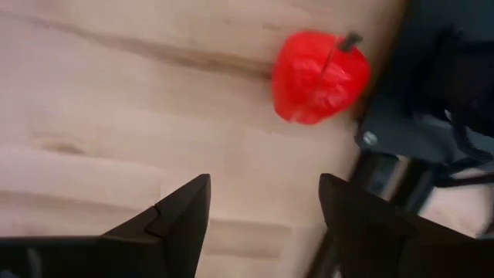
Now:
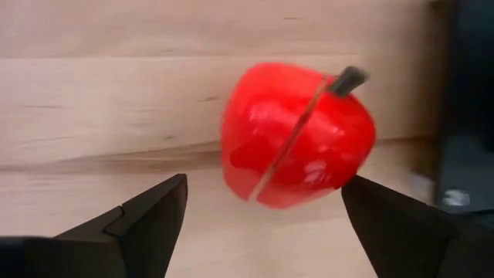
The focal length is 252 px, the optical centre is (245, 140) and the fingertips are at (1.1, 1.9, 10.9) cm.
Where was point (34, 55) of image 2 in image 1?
out of view
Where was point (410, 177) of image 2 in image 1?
[348, 119]
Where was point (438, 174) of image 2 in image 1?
[363, 119]
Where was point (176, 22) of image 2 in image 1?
out of view
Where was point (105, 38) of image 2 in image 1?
out of view
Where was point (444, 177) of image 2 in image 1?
[366, 121]
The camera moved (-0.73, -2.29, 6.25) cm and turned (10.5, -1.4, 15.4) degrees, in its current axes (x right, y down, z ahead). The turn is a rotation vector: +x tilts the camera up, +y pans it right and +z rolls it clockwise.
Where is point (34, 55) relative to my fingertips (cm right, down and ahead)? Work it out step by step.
Match in image 1: out of view, so can't triangulate
Depth by eye ≈ 10.9 cm
Right of the camera = (x - centre x) * depth / focal length = (34 - 245) * 10.9 / 252 = -9.1 cm
Down from the camera = (y - centre y) * depth / focal length = (55 - 140) * 10.9 / 252 = -3.7 cm
Offset = (right, down, depth) - fingertips = (-9.1, -3.7, 10.9) - (1.1, 1.9, 10.9) = (-10.2, -5.6, 0.0) cm
If I closed now, would that point be between the fingertips? no
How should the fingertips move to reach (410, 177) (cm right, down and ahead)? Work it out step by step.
Match in image 1: (348, 119)
Lens distortion: small
With the camera's turn undone = (348, 119) rotated by (-10.5, 1.4, -15.4) degrees = (351, 137)
Disparity in x = 351 - 410 = -59 px
Pixels from centre = 351 - 245 = 106 px
Depth = (focal length * move right - pixels from centre * move ahead) / disparity = (252 * (-0.73) - 106 * 6.25) / (-59) = (-183.96 - 662.5) / (-59) = -846.46 / (-59) = 14.3 cm
Right of the camera = (x - centre x) * depth / focal length = (410 - 245) * 14.3 / 252 = 9.4 cm
Down from the camera = (y - centre y) * depth / focal length = (177 - 140) * 14.3 / 252 = 2.1 cm
Offset = (right, down, depth) - fingertips = (9.4, 2.1, 14.3) - (1.1, 1.9, 10.9) = (8.3, 0.2, 3.4) cm
If I closed now, would that point be between the fingertips? no
